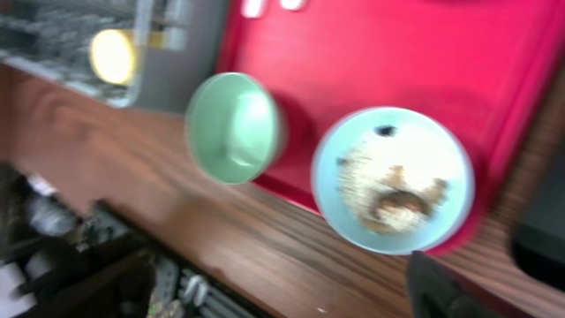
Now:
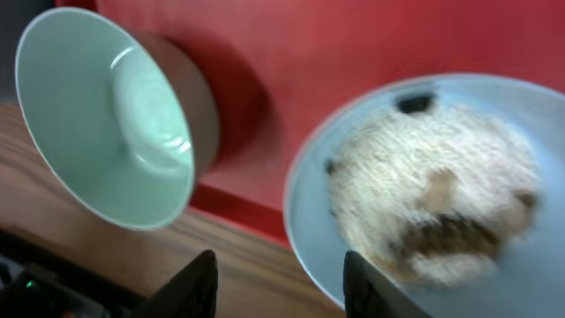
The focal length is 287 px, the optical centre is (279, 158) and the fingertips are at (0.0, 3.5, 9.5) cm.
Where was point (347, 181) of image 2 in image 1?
[348, 170]
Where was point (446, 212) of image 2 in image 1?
[399, 187]
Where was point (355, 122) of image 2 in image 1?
[355, 139]
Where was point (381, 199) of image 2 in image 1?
[365, 180]
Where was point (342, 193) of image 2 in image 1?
[345, 177]
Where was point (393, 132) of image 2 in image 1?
[374, 145]
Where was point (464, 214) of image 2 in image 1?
[408, 189]
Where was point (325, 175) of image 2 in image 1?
[336, 166]
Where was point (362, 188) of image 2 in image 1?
[356, 175]
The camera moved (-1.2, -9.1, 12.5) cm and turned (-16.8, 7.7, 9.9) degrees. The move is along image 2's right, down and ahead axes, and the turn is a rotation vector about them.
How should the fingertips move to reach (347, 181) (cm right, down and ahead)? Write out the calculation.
Match in image 1: (348, 170)
Lens distortion: small
Corrected for the turn = (348, 170) rotated by (16.8, -7.7, -9.9) degrees = (304, 76)
Parallax in y = 76 - 181 = -105 px
Pixels from centre = 76 - 158 = -82 px
Depth = (focal length · move down - pixels from centre · move ahead) / parallax = (287 · (-9.1) - (-82) · 12.5) / (-105) = (-2611.7 - (-1025)) / (-105) = -1586.7 / (-105) = 15.1 cm
Right of the camera = (x - centre x) · depth / focal length = (347 - 279) · 15.1 / 287 = 3.6 cm
Down from the camera = (y - centre y) · depth / focal length = (181 - 158) · 15.1 / 287 = 1.2 cm
From the fingertips = (right, down, depth) - fingertips = (3.6, 1.2, 15.1) - (0.0, 3.5, 9.5) = (3.6, -2.3, 5.6) cm
Between the fingers? no
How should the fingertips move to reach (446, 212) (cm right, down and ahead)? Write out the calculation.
Match in image 1: (399, 187)
Lens distortion: small
Corrected for the turn = (399, 187) rotated by (16.8, -7.7, -9.9) degrees = (354, 85)
Parallax in y = 85 - 212 = -127 px
Pixels from centre = 85 - 158 = -73 px
Depth = (focal length · move down - pixels from centre · move ahead) / parallax = (287 · (-9.1) - (-73) · 12.5) / (-127) = (-2611.7 - (-912.5)) / (-127) = -1699.2 / (-127) = 13.4 cm
Right of the camera = (x - centre x) · depth / focal length = (446 - 279) · 13.4 / 287 = 7.8 cm
Down from the camera = (y - centre y) · depth / focal length = (212 - 158) · 13.4 / 287 = 2.5 cm
From the fingertips = (right, down, depth) - fingertips = (7.8, 2.5, 13.4) - (0.0, 3.5, 9.5) = (7.8, -1.0, 3.9) cm
Between the fingers? no
